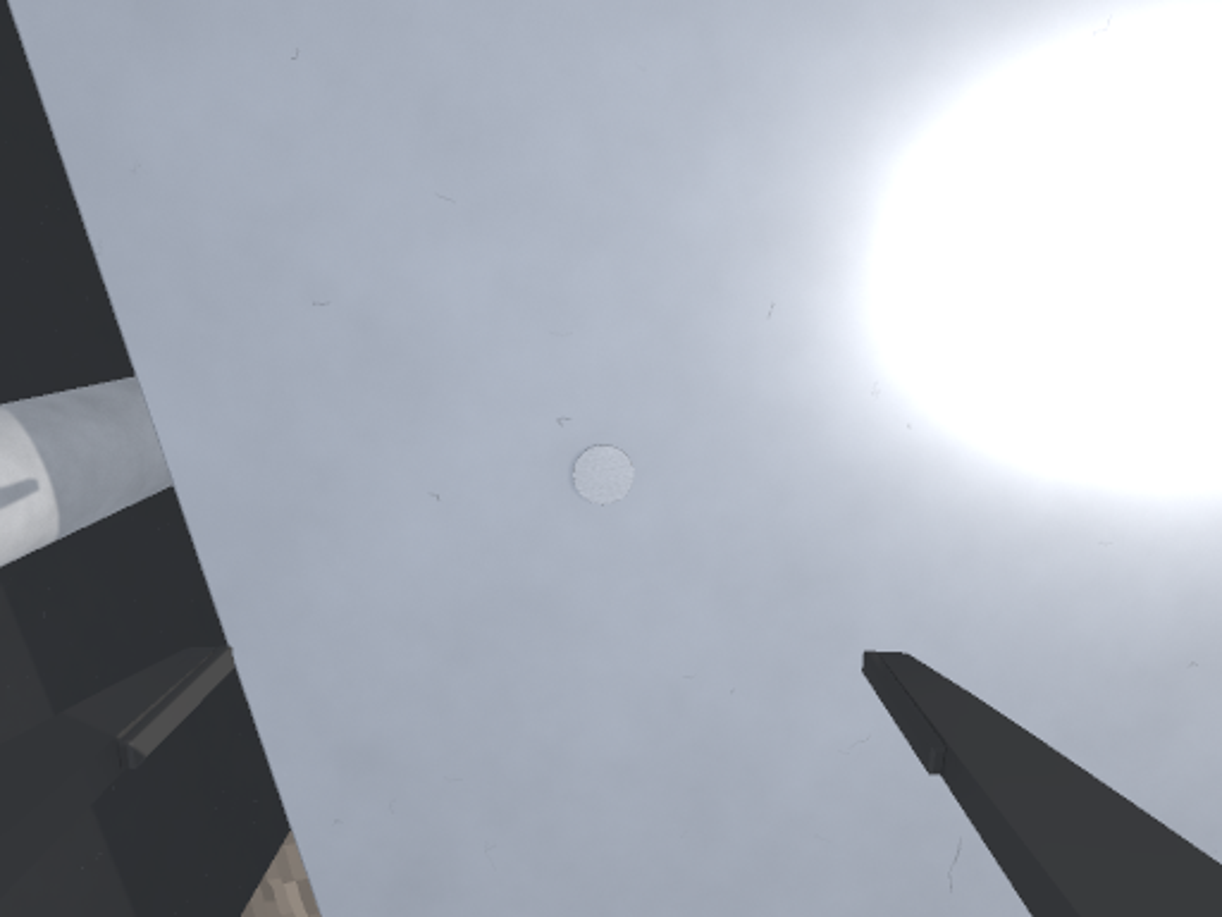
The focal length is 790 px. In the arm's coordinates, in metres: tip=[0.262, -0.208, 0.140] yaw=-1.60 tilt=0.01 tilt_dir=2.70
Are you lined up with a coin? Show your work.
Coin: pixel (602, 474)
Where the gripper would land: (586, 435)
Offset right in the picture ~ 0.006 m
Offset up in the picture ~ -0.016 m
Picture right, in the arm's axes = (cos(yaw), sin(yaw)) = (cos(-1.60), sin(-1.60)) = (-0.029, -1.000)
Picture up, in the arm's axes = (-sin(yaw), cos(yaw)) = (1.000, -0.029)
Move = offset right * picture right + offset up * picture up = 0.006 * (-0.029, -1.000) + (-0.016) * (1.000, -0.029) = (-0.016, -0.006) m
New position = tip + move = (0.262, -0.208) + (-0.016, -0.006) = (0.246, -0.214) m
Length of the move = sqrt((-0.016)**2 + (-0.006)**2) = 0.017 m
Lined up (within 0.02 m)? 0.017 < 0.02, so yes
